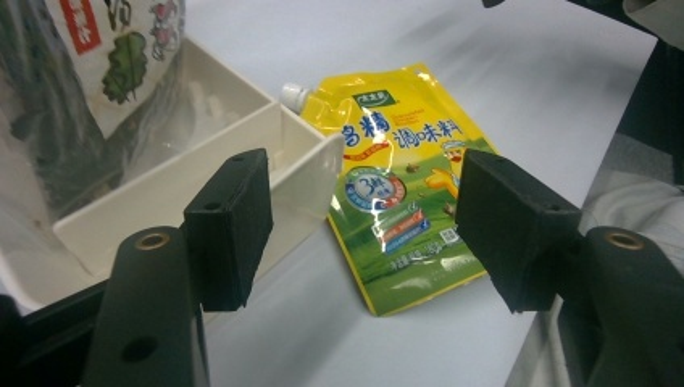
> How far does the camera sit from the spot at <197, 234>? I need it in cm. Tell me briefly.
7.5 cm from the camera.
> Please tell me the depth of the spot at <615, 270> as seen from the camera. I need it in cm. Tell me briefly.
Depth: 6.2 cm.
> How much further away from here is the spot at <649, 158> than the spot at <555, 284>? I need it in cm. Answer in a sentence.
My estimate is 126.6 cm.
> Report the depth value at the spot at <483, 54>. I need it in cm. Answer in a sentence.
I'd estimate 38.7 cm.
